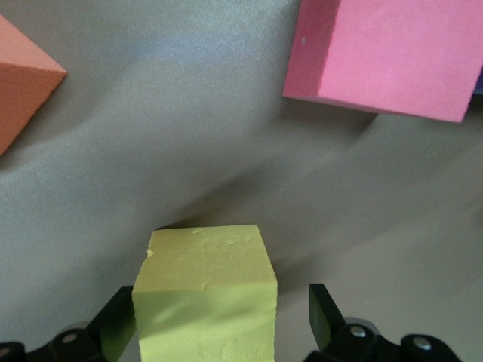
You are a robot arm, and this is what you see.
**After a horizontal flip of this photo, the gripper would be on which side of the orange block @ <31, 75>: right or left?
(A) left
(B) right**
A

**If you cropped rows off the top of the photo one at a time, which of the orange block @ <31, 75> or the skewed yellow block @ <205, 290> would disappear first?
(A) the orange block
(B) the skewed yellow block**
A

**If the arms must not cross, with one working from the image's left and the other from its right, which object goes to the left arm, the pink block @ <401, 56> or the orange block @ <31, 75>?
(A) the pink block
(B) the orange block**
B

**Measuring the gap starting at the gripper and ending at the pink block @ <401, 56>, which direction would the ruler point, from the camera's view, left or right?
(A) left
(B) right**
B

